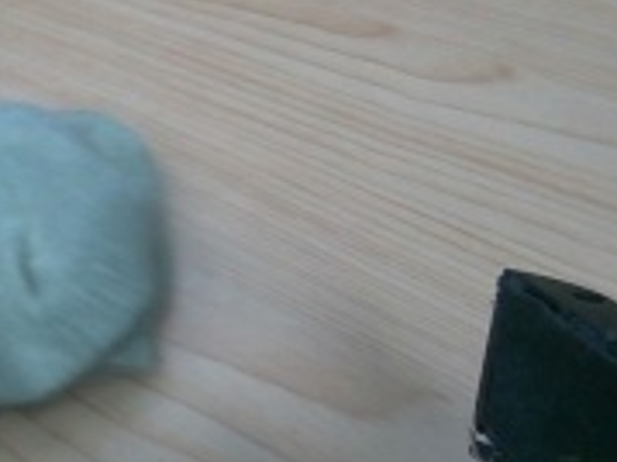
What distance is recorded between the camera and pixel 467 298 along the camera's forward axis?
17.9 centimetres

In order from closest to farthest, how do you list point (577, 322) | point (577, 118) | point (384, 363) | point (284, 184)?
point (577, 322) < point (384, 363) < point (284, 184) < point (577, 118)

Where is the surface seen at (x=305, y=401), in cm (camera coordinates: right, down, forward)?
(-0.1, 3.6, 16.0)

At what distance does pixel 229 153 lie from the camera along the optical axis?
195 mm

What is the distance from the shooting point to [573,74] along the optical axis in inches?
8.79

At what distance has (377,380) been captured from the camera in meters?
0.165

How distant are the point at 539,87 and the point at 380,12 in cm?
4.9

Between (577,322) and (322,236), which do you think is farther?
(322,236)

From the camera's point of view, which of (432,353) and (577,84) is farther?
(577,84)

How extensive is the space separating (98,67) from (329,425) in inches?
4.63

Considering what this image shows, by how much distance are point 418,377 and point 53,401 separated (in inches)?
3.08

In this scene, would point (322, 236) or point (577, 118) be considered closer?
point (322, 236)

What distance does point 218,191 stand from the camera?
188 mm

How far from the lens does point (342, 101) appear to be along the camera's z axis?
20.9cm

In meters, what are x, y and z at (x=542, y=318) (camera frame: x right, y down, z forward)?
(0.026, 0.010, 0.093)

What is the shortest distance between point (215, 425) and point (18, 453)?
0.041m

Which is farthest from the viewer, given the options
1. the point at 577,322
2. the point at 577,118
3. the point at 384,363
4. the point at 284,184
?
the point at 577,118

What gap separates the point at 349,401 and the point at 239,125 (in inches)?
3.12

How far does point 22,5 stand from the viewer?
21.8 cm

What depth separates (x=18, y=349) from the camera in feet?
0.461

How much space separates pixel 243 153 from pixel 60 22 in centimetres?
7.3

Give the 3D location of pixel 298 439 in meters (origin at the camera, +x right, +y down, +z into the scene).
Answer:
(-0.002, 0.043, 0.155)

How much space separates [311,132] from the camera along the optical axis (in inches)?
7.94
